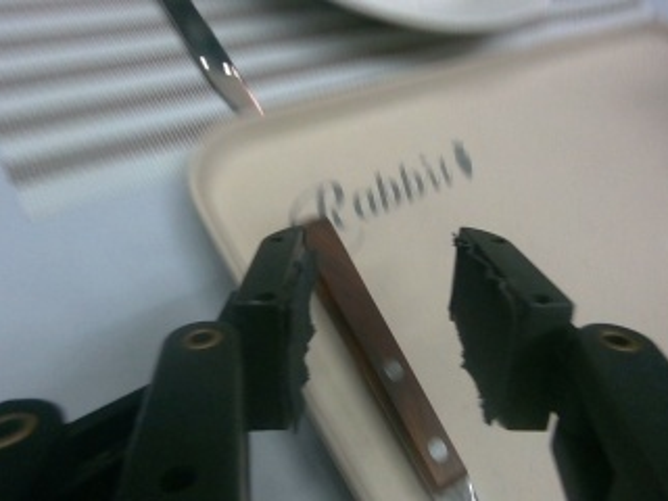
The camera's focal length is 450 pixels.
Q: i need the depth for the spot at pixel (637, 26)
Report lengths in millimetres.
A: That's 315 millimetres.
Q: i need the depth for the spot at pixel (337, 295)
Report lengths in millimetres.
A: That's 155 millimetres.
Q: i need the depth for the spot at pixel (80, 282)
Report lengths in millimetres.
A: That's 149 millimetres.
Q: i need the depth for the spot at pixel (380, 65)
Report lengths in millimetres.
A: That's 240 millimetres.
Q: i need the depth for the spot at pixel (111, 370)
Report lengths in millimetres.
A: That's 138 millimetres.
